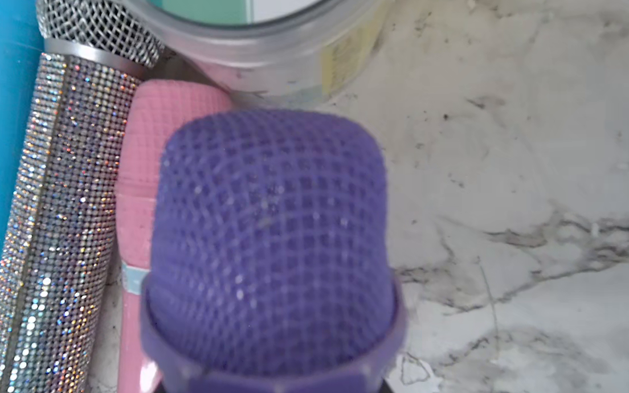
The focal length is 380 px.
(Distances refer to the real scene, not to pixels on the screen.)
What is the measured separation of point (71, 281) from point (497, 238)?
6.50 inches

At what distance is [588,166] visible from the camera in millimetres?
165

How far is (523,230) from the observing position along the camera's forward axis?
0.544ft

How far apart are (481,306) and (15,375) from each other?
17.8 cm

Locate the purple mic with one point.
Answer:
[268,243]

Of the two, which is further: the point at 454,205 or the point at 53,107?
the point at 454,205

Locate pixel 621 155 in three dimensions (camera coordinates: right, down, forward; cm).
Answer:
(11.6, -1.6, 16.5)

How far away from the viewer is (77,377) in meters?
0.145

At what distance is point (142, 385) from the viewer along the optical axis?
0.421 feet

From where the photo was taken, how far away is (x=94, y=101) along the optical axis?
126 mm

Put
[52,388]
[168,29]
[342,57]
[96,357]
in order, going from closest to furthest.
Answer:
[168,29]
[342,57]
[52,388]
[96,357]

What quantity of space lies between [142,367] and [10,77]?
11.6cm

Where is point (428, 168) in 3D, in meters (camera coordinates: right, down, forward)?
(0.045, -0.012, 0.165)

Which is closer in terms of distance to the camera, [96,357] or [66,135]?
[66,135]

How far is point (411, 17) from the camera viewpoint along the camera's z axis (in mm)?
164

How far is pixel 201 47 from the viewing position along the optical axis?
0.083 metres

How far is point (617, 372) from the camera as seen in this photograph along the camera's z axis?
16.7 centimetres

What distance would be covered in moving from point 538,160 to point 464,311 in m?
0.063
